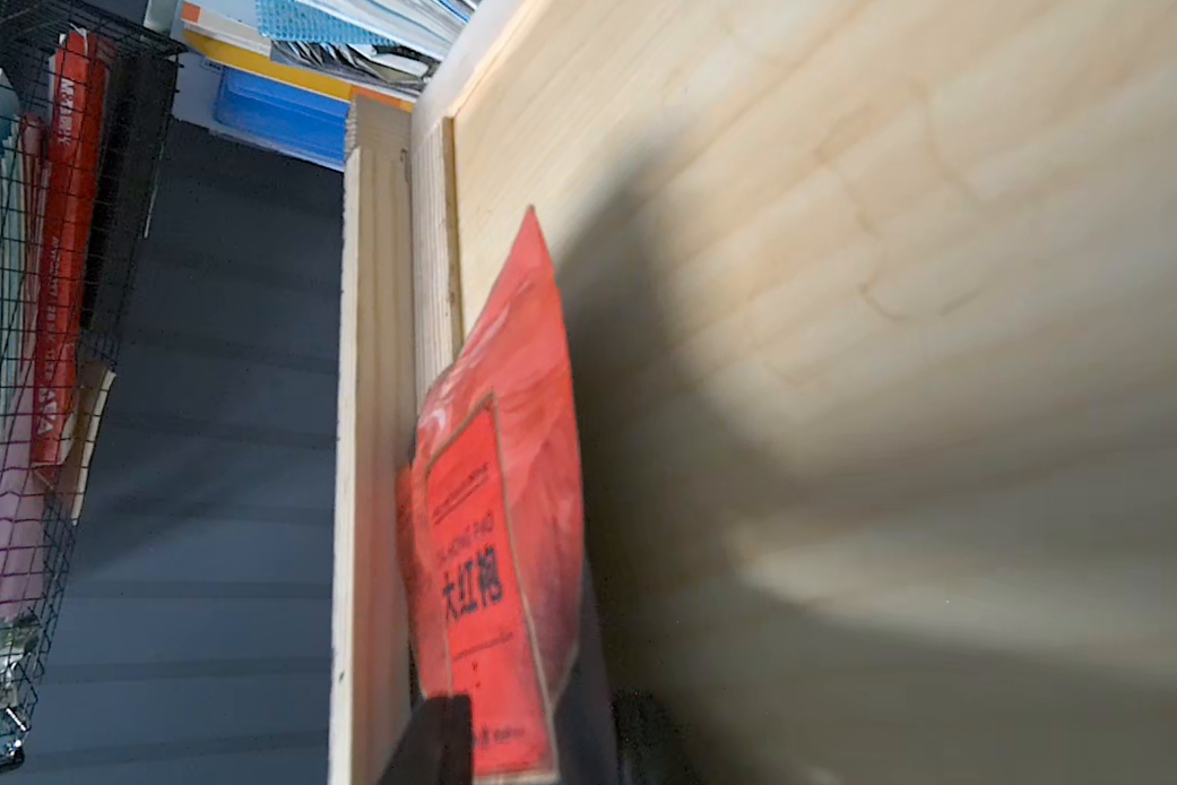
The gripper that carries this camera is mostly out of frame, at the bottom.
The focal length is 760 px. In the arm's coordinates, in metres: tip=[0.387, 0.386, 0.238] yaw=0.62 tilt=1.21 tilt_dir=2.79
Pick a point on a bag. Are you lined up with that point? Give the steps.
Bag: pixel (494, 566)
Going straight down, the gripper lands at: (552, 735)
Error right in the picture ≈ -0.010 m
Error up in the picture ≈ 0.020 m
Picture right, in the arm's axes = (cos(yaw), sin(yaw)) = (cos(0.62), sin(0.62)) = (0.814, 0.581)
Picture up, in the arm's axes = (-sin(yaw), cos(yaw)) = (-0.581, 0.814)
Move = error right × picture right + error up × picture up = -0.010 × (0.814, 0.581) + 0.020 × (-0.581, 0.814) = (-0.020, 0.010) m
Goal = tip + move = (0.387, 0.386) + (-0.020, 0.010) = (0.367, 0.396) m
Distance to move = √((-0.020)² + 0.010²) = 0.022 m
Lined up (within 0.02 m)? 0.022 ≥ 0.02, so no
